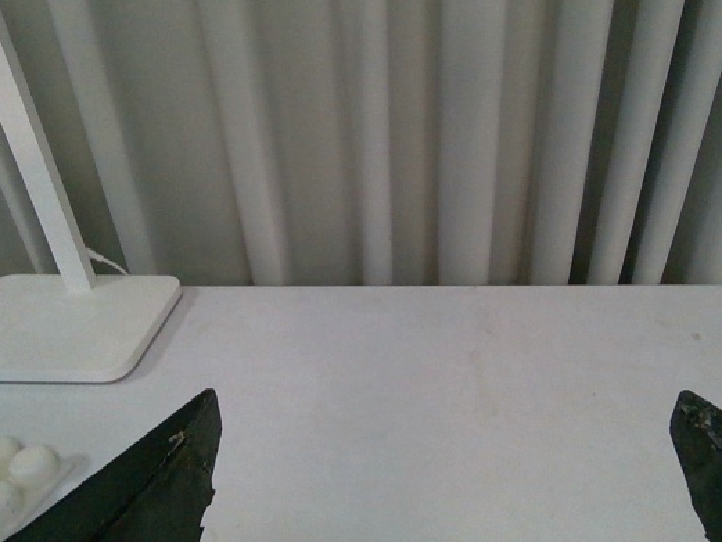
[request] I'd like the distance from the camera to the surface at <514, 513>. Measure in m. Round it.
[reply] 0.37 m
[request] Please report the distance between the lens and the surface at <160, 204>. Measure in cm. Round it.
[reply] 67 cm
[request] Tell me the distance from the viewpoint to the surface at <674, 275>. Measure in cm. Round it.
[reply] 65 cm
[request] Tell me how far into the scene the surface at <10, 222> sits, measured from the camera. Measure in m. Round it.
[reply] 0.65 m
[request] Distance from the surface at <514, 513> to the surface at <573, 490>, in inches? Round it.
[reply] 2 in
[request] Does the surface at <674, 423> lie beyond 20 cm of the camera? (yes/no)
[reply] No
